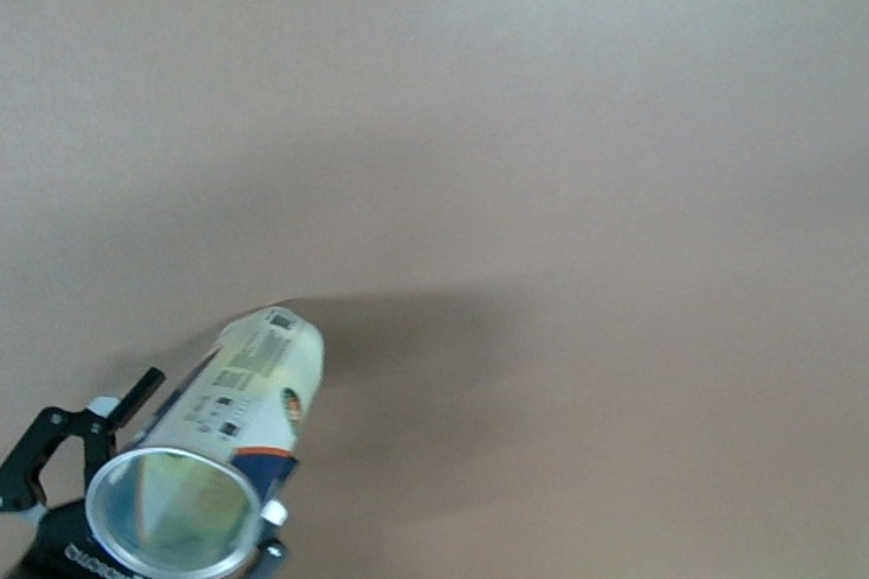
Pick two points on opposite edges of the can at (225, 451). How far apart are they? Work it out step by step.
Real size ≈ 7.3 cm
Opposite edges: (167, 401), (275, 495)
Size in the image = √((275 - 167)² + (495 - 401)²) = 143 px
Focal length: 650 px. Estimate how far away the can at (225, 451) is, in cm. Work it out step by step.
Depth = focal length × real size / size in the image = 650 × 7.3 / 143 = 33.2 cm
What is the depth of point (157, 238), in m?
0.444
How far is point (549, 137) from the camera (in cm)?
44.6
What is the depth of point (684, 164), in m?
0.464
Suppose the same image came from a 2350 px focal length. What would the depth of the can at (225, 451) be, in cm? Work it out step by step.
Depth = focal length × real size / size in the image = 2350 × 7.3 / 143 = 120.0 cm
